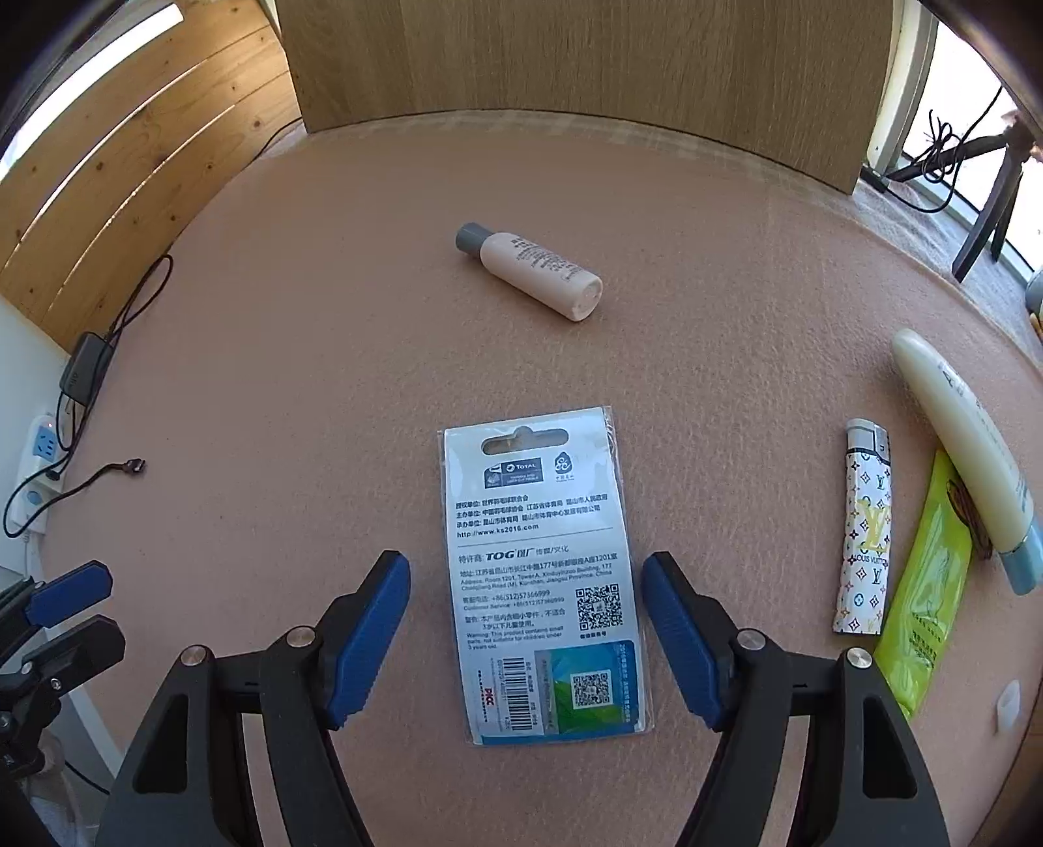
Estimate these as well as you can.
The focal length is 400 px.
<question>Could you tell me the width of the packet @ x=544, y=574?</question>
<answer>Probably around 5.6 centimeters.</answer>
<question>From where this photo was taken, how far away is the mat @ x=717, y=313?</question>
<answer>It's roughly 15.0 centimeters from the lens.</answer>
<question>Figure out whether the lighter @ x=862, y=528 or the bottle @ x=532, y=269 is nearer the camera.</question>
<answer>That's the lighter.</answer>
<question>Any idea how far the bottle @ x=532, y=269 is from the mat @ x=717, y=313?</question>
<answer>Roughly 8.0 centimeters.</answer>
